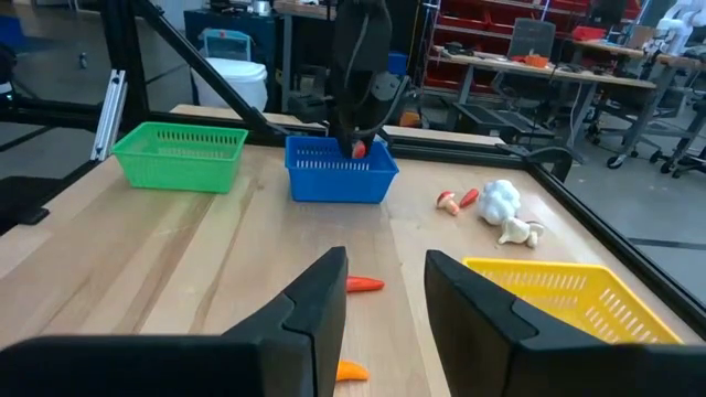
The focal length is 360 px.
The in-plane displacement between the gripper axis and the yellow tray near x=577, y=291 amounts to 210 millimetres right and 152 millimetres down.
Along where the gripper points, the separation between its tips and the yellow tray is 203 millimetres.
